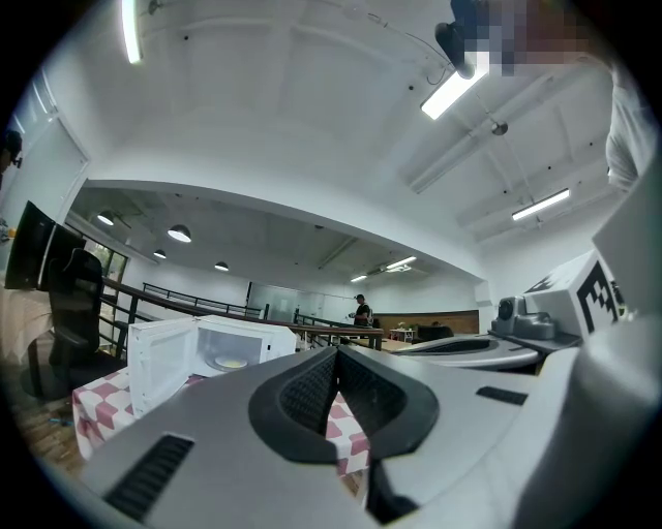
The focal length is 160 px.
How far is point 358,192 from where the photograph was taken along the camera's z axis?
2.06 metres

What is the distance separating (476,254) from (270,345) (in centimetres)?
470.0

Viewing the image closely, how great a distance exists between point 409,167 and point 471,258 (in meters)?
2.51

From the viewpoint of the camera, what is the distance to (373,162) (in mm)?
2415

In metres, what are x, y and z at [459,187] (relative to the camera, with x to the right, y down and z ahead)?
(2.434, -1.568, 2.317)

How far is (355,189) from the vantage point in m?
2.05

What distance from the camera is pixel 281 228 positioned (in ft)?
13.50

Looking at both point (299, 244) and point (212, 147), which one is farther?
point (299, 244)

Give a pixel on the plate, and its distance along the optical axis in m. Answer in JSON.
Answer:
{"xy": [231, 362], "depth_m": 0.596}

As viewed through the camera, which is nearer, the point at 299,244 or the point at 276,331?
the point at 276,331

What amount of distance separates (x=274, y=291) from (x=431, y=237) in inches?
202.20

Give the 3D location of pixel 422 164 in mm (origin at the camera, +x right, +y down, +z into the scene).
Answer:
(1549, -1810, 2198)

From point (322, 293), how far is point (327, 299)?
11.68 inches

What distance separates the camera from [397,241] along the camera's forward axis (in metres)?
2.06

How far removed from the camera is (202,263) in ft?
14.93

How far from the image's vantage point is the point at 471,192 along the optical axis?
7.658 ft

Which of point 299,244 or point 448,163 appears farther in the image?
point 299,244

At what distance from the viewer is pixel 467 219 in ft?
9.78
